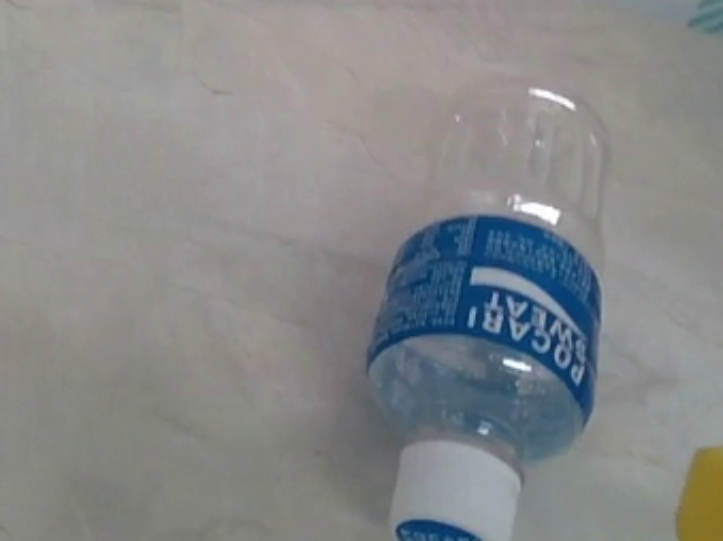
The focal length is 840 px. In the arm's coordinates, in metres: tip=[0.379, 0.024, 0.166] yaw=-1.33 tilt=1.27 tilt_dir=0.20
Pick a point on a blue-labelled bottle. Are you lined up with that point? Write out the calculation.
Blue-labelled bottle: pixel (491, 324)
Going straight down, the gripper lands: below the picture
Gap right in the picture ≈ 0.072 m
Gap up in the picture ≈ 0.089 m
Picture right, in the arm's axes = (cos(yaw), sin(yaw)) = (cos(-1.33), sin(-1.33)) = (0.238, -0.971)
Picture up, in the arm's axes = (-sin(yaw), cos(yaw)) = (0.971, 0.238)
Move = gap right * picture right + gap up * picture up = 0.072 * (0.238, -0.971) + 0.089 * (0.971, 0.238) = (0.104, -0.049) m
Target = tip + move = (0.379, 0.024) + (0.104, -0.049) = (0.483, -0.025) m
Length of the move = sqrt(0.104^2 + (-0.049)^2) = 0.115 m
Lined up (within 0.02 m)? 0.115 >= 0.02, so no
